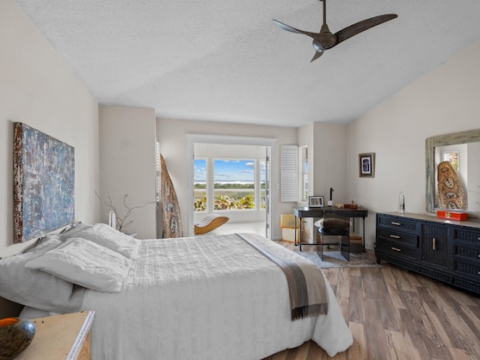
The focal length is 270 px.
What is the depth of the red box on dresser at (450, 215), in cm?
327.5
